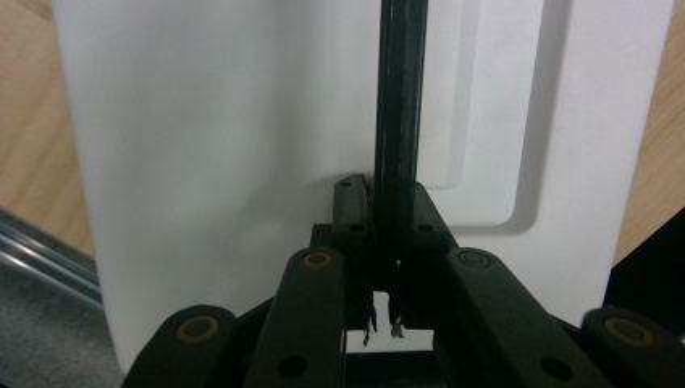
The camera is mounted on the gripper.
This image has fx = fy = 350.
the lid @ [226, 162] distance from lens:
0.143 m
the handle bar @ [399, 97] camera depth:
0.072 m
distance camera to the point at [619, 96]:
0.148 m
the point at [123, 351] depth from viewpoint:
0.169 m
